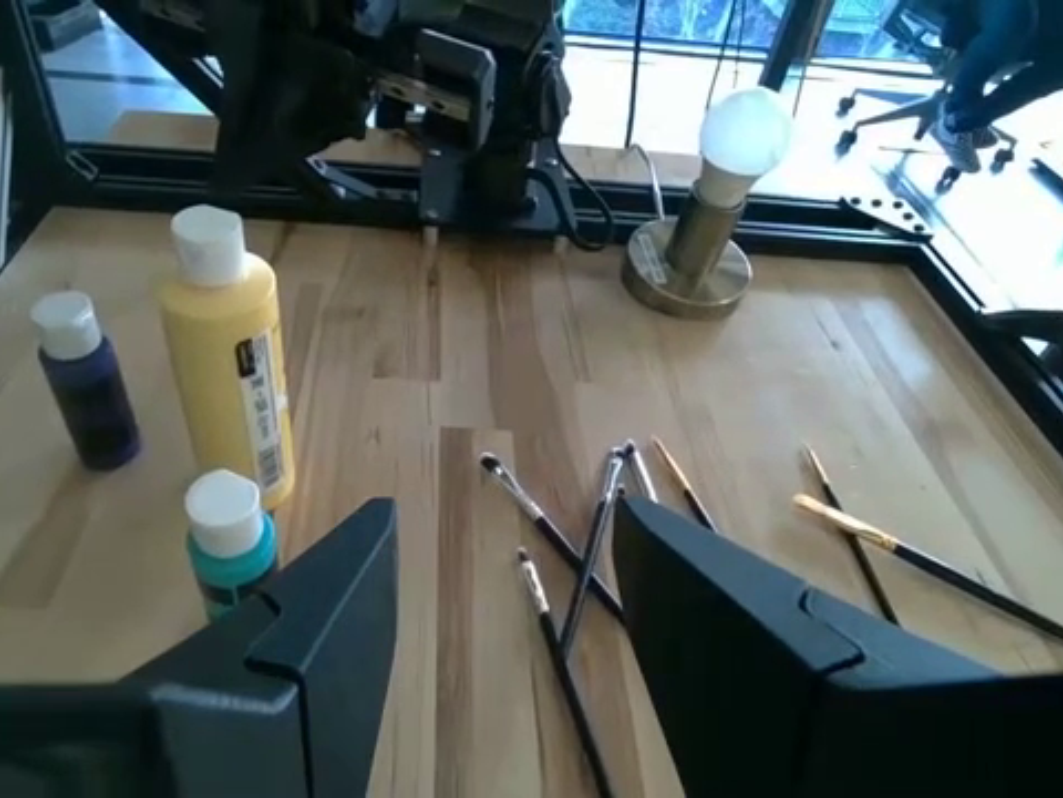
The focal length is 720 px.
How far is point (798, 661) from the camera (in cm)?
6.1
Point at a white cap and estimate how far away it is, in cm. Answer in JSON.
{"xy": [65, 318], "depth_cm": 33.2}
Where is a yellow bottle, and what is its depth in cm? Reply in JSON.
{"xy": [222, 298], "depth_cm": 29.0}
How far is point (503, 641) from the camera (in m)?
0.341
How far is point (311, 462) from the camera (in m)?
0.410
